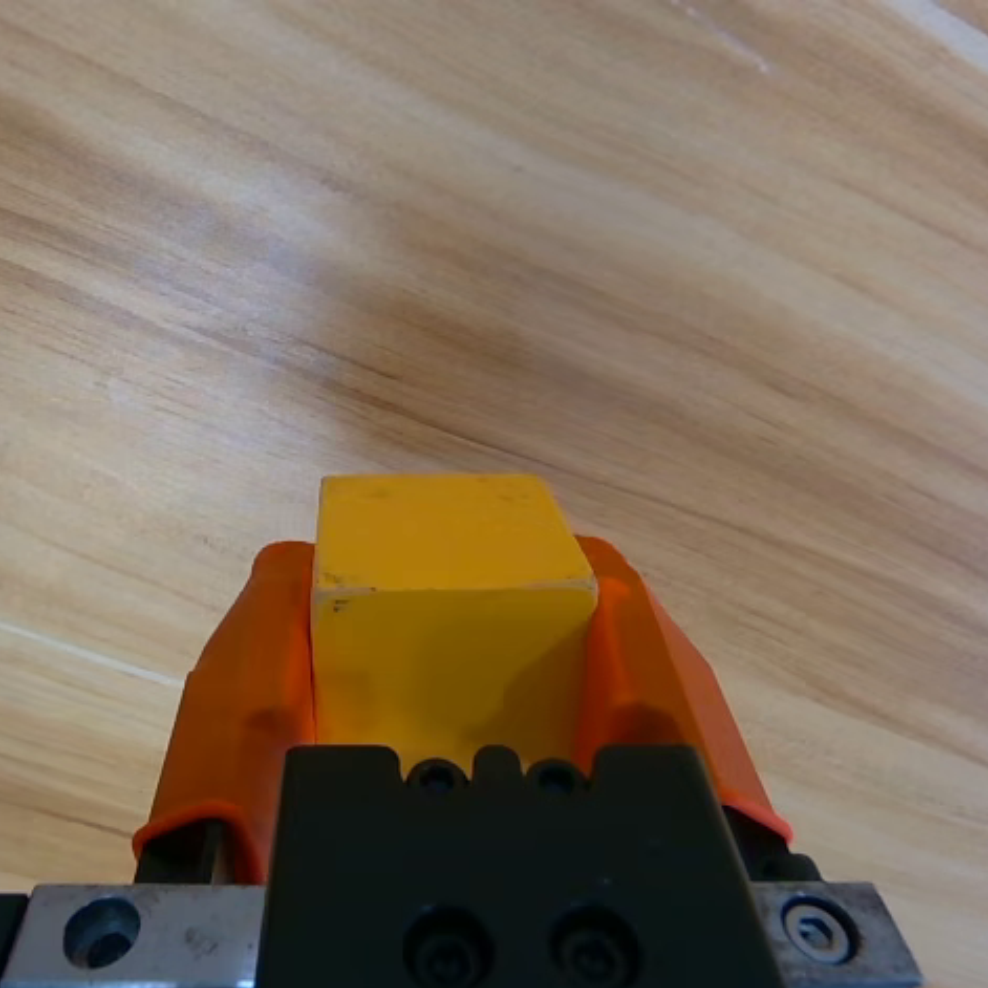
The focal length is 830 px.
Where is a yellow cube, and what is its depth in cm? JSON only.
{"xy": [456, 592], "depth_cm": 11.6}
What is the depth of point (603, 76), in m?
0.171
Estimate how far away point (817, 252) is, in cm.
18.8
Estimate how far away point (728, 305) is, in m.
0.192
